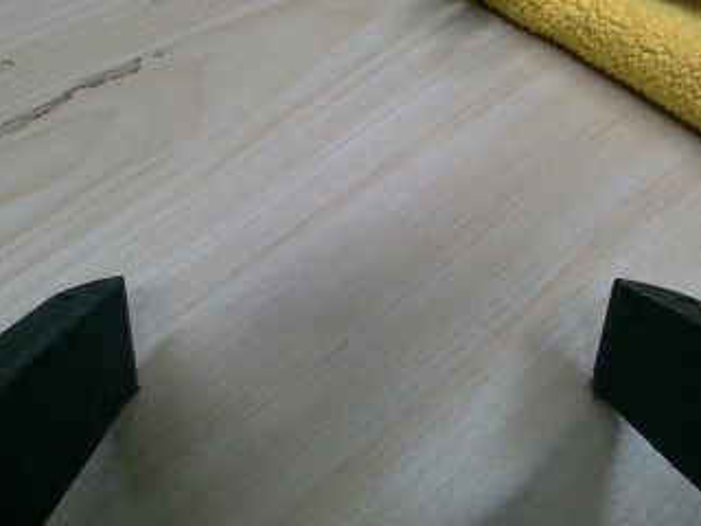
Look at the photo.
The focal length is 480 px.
Comparing the spot at pixel [222, 95] and the spot at pixel [228, 266], the smaller distance from the camera belongs to the spot at pixel [228, 266].
Comparing the spot at pixel [623, 424] and the spot at pixel [338, 191], the smaller distance from the camera belongs to the spot at pixel [623, 424].
The straight-line distance between the spot at pixel [577, 316] and the spot at pixel [430, 476] is 0.05 metres.
